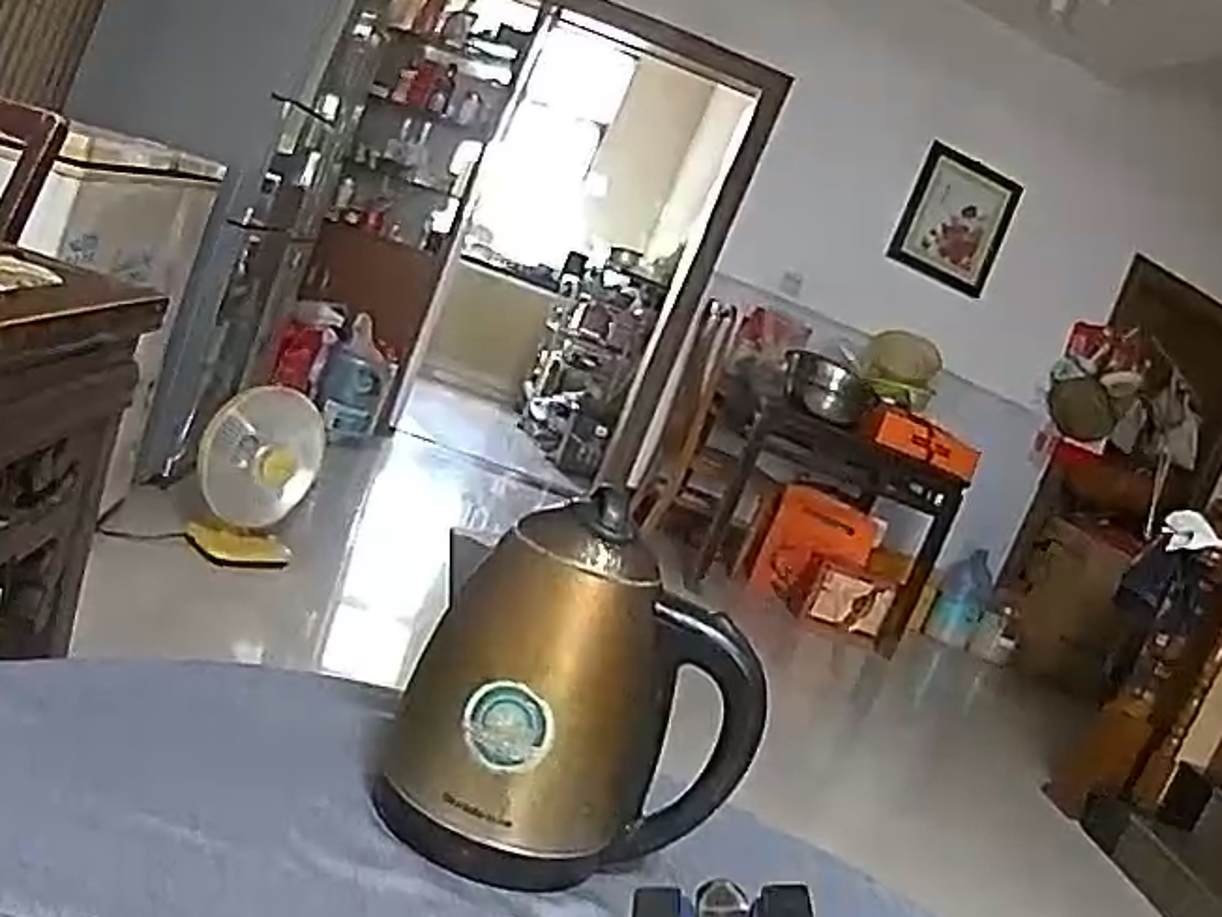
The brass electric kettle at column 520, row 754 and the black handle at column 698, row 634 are 13 cm apart.
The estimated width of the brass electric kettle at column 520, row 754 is 22 cm.
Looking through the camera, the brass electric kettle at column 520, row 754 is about 64 cm away.
